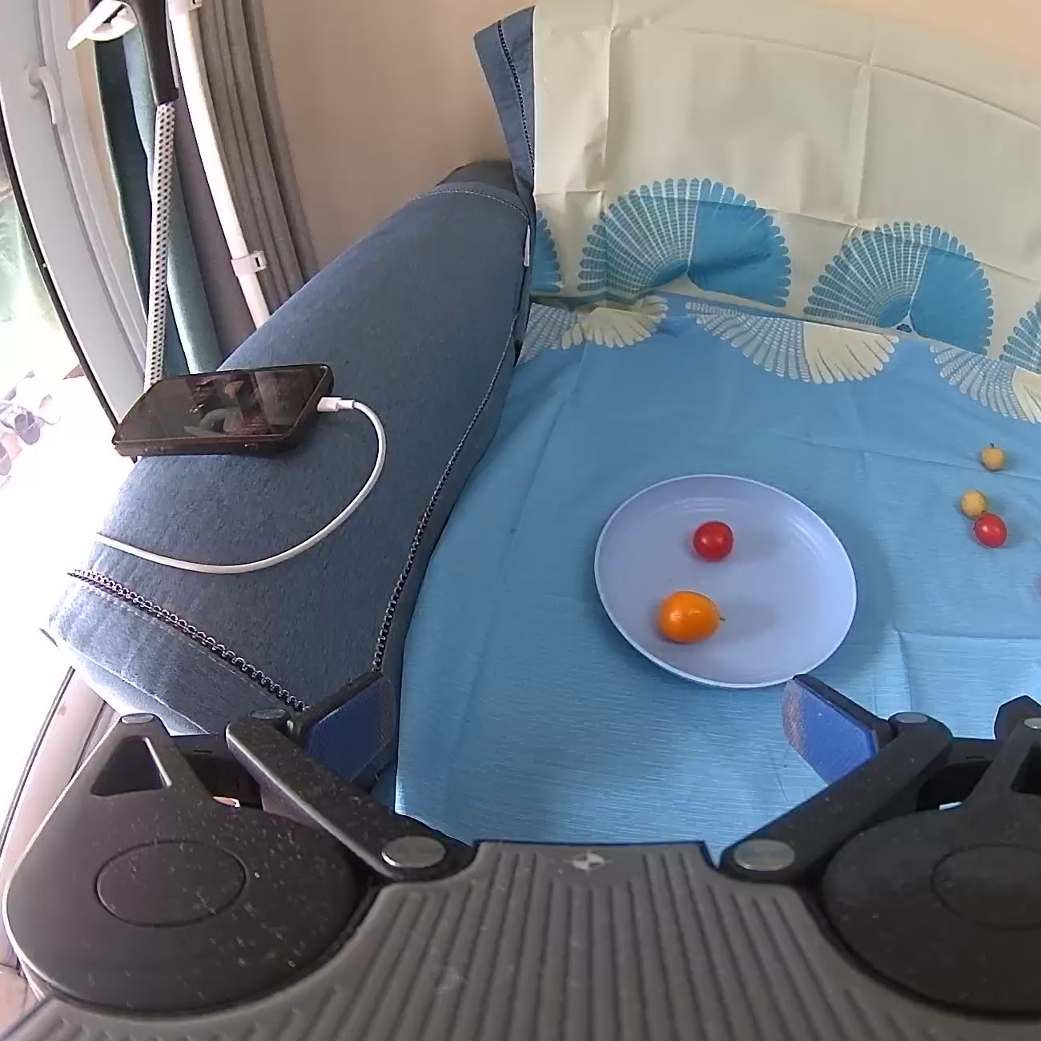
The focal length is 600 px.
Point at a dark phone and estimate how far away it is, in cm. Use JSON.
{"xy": [226, 409], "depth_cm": 32.0}
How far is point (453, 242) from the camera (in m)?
0.55
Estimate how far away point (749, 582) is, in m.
0.44
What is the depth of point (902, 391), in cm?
61.2
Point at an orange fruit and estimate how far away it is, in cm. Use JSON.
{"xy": [690, 615], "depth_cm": 39.1}
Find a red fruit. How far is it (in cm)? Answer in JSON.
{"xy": [712, 539], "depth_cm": 44.8}
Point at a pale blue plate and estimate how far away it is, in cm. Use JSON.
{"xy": [802, 561], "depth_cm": 45.1}
